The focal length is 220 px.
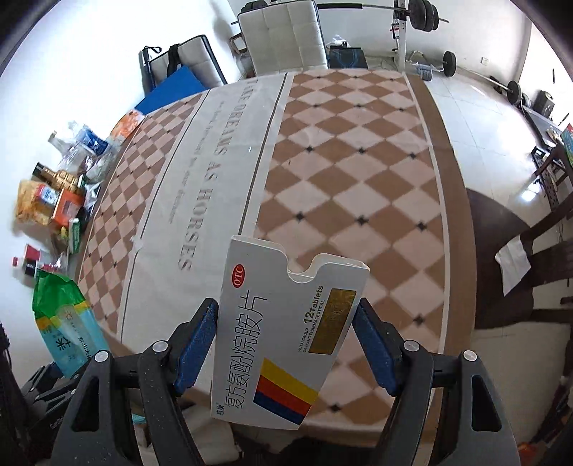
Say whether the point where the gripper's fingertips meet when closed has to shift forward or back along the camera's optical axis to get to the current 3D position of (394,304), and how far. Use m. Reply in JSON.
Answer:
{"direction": "forward", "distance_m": 0.118}

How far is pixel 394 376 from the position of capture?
0.062 meters

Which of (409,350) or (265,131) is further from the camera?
(265,131)

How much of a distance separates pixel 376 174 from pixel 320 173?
0.090m

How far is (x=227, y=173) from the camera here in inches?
14.67

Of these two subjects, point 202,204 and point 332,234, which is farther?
point 202,204

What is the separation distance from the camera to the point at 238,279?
0.358 ft

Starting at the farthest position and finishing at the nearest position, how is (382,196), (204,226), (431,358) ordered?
1. (204,226)
2. (382,196)
3. (431,358)

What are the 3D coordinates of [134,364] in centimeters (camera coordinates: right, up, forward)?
(-5.8, -4.7, 6.2)

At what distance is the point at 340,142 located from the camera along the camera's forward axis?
1.130 ft

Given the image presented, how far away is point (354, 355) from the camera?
240mm

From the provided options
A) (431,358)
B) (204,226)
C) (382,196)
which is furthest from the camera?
(204,226)

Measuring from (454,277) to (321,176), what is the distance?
25.0 cm

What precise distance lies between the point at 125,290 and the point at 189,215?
0.215m

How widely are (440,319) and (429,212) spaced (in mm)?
151

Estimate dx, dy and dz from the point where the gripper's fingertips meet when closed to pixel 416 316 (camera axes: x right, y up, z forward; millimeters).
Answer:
(166, -55, 105)

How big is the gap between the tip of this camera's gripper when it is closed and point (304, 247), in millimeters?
176

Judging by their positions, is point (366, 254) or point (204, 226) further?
point (204, 226)

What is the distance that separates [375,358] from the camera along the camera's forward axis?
7.9 centimetres

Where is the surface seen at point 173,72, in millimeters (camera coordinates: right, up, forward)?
(-537, 832, 733)

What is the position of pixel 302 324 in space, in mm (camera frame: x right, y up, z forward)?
(9, -41, 109)

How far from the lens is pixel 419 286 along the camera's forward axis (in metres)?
0.246

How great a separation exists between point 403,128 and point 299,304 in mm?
390

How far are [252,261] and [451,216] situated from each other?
1.008 feet

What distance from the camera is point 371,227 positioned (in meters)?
0.290

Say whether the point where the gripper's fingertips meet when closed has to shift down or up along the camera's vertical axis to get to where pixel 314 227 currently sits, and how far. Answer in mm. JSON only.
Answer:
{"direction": "up", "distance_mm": 60}

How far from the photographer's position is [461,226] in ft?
0.822
